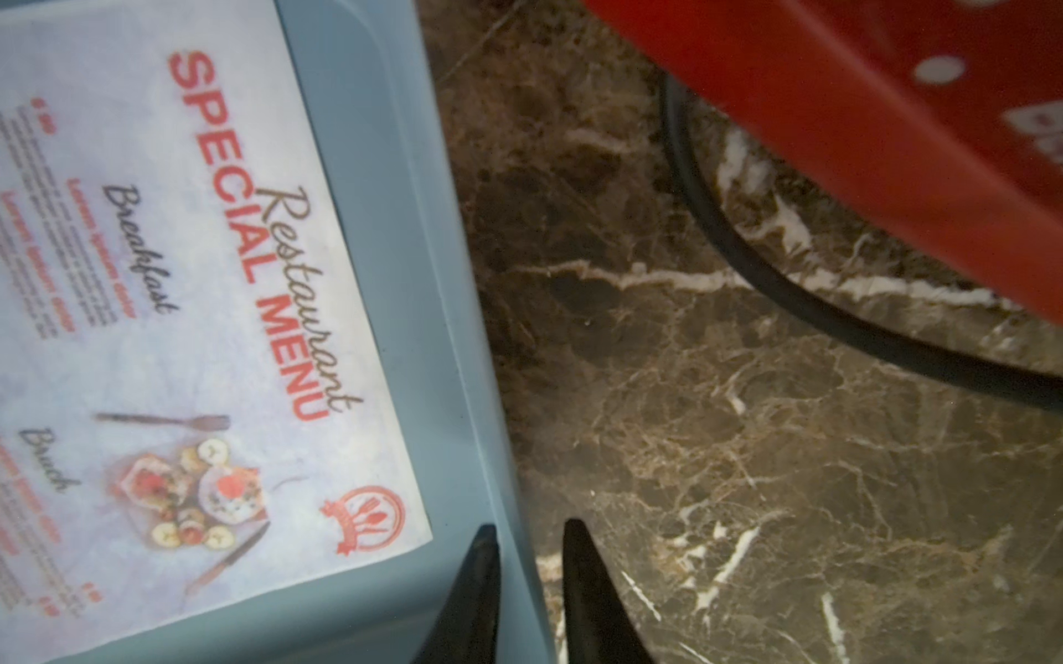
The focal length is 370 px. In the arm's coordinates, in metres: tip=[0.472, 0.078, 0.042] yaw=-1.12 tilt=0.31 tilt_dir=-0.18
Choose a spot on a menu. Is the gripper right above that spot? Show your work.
Menu: pixel (208, 473)
Where the gripper would land: (516, 479)
Offset right in the image ≈ -0.085 m
Offset up in the image ≈ 0.013 m
Image right, in the arm's axes = (cos(yaw), sin(yaw)) = (cos(-1.12), sin(-1.12)) = (0.436, -0.900)
Image up, in the arm's axes = (-sin(yaw), cos(yaw)) = (0.900, 0.436)
Move = offset right × image right + offset up × image up = -0.085 × (0.436, -0.900) + 0.013 × (0.900, 0.436) = (-0.025, 0.082) m
Goal = tip + move = (0.472, 0.078) + (-0.025, 0.082) = (0.447, 0.160) m
Length of the move = √((-0.025)² + 0.082²) = 0.086 m
Lined up (within 0.02 m)? 0.086 ≥ 0.02, so no
